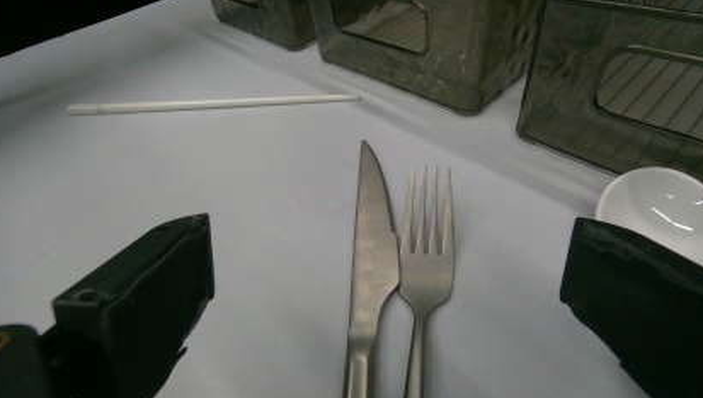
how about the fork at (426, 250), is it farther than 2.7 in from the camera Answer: Yes.
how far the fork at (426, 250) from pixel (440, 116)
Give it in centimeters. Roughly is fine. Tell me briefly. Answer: Straight-line distance, the fork at (426, 250) to pixel (440, 116): 10 cm.
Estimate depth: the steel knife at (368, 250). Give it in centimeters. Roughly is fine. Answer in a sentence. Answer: The steel knife at (368, 250) has a depth from the camera of 17 cm.
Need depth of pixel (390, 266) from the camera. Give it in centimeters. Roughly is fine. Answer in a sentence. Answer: Seen from the camera, pixel (390, 266) lies at a depth of 16 cm.
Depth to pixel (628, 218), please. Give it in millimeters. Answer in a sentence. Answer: In camera coordinates, pixel (628, 218) has a depth of 153 mm.
